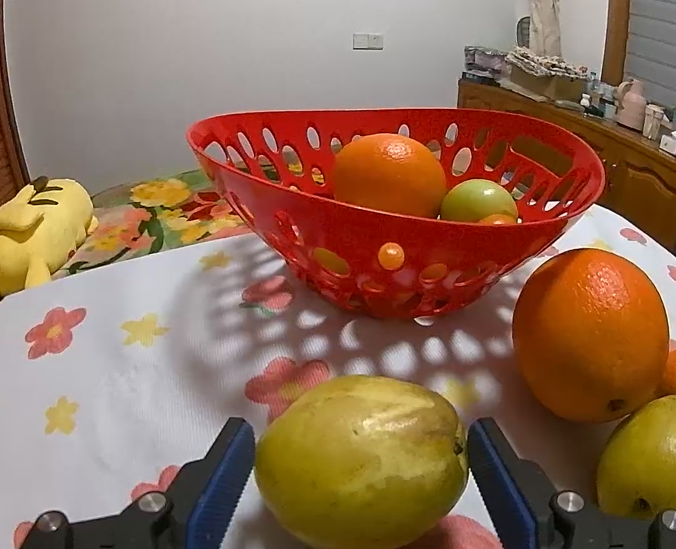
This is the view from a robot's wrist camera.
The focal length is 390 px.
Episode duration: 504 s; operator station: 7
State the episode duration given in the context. 504 s
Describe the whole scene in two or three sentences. A table covered with a white floral cloth holds a red perforated basket with orange and green fruit inside, and more fruit sits on the cloth in front and to the right. The two jaws of a gripper are on either side of a yellow-green fruit in the foreground. Behind the table are a yellow plush toy, a colorful floral fabric, a plain pale wall and a wooden sideboard cluttered with items.
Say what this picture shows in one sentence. A gripper is positioned around a yellow-green fruit on a flower-patterned tablecloth, with a red perforated basket of fruit behind it and more fruit to the right.
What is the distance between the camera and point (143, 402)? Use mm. About 171 mm
